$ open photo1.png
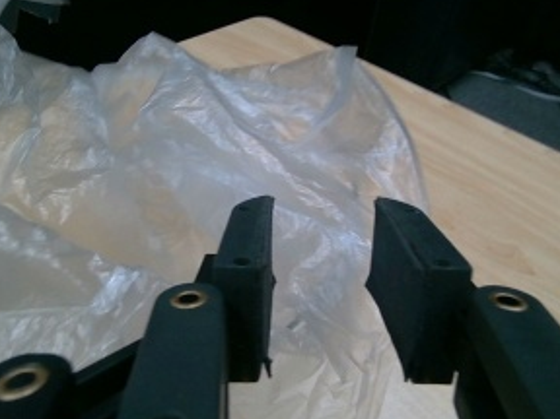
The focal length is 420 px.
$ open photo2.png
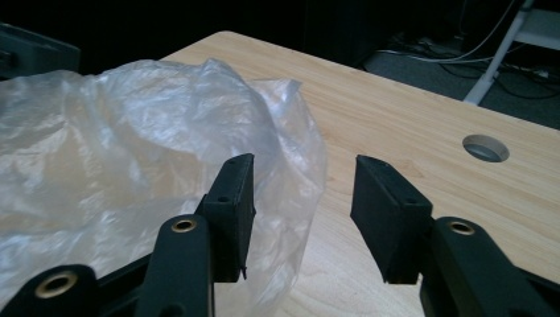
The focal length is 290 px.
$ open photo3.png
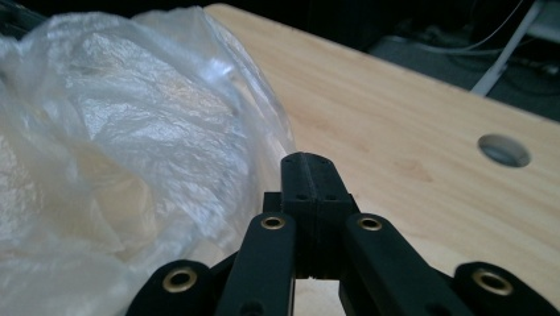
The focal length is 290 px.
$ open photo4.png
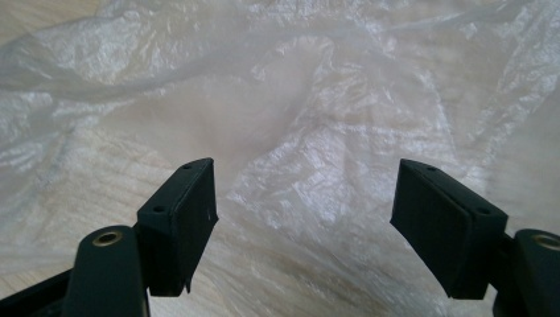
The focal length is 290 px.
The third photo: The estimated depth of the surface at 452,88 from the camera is 382 millimeters.
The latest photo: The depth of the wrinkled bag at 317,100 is 158 millimeters.
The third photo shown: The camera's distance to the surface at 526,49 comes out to 1618 millimeters.
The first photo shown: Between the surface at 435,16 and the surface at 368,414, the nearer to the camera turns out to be the surface at 368,414.
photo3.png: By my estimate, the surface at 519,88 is 1481 millimeters from the camera.
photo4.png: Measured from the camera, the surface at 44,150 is 165 millimeters away.
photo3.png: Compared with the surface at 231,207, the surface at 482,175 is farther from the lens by 72 millimeters.
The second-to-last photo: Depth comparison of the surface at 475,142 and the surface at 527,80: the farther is the surface at 527,80.
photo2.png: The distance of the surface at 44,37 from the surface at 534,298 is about 262 millimeters.
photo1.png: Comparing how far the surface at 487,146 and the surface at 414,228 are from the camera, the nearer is the surface at 414,228.
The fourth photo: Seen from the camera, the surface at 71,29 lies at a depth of 208 millimeters.
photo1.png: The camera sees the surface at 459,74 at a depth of 1792 millimeters.
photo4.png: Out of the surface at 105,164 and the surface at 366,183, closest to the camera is the surface at 366,183.
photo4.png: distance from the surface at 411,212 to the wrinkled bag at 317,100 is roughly 87 millimeters
